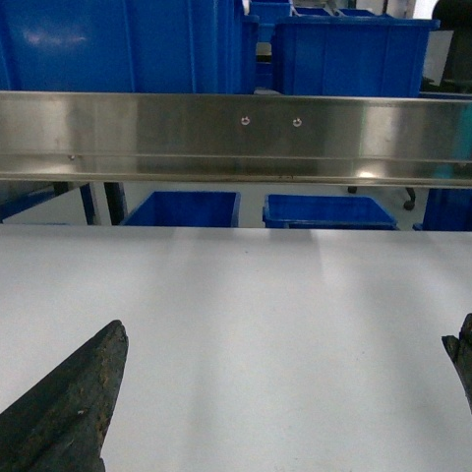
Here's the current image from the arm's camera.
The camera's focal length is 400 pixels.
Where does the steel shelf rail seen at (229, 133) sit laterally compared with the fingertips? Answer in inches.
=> Left: 1.6 inches
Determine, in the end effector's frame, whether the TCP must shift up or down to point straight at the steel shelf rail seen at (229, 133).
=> Down
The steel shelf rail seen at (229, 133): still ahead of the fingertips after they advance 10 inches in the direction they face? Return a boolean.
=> True
